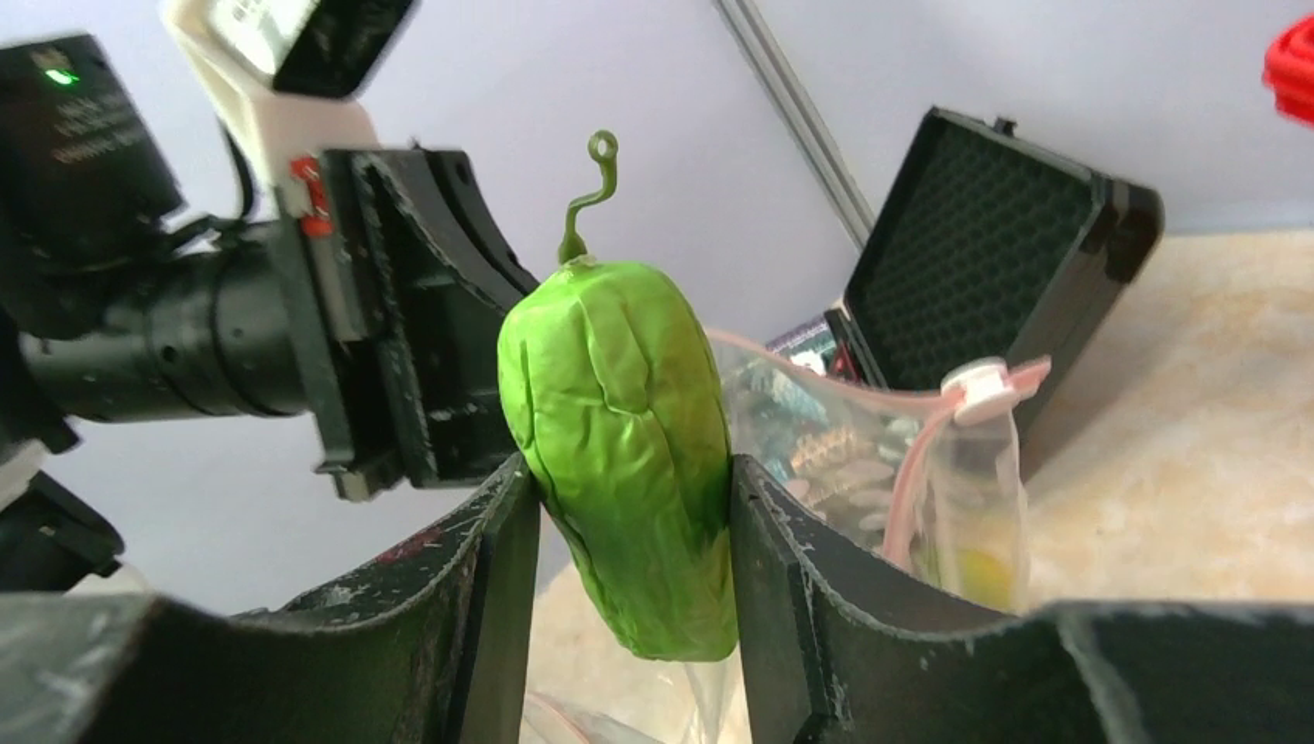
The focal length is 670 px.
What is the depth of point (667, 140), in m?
0.807
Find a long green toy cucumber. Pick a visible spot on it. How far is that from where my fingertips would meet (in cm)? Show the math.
Where the fingertips would meet: pixel (639, 469), depth ≈ 14.9 cm
Long green toy cucumber: pixel (609, 383), depth ≈ 12.1 cm
Ahead = object depth − fingertip depth = 12.1 − 14.9 = -2.8 cm
Right of the fingertips ≈ -0.5 cm
Down from the fingertips ≈ -1.9 cm
Total distance = √(ahead² + right² + down²) = √((-2.8)² + (-0.5)² + (-1.9)²) = 3.4 cm
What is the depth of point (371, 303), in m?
0.183
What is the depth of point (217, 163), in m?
0.626
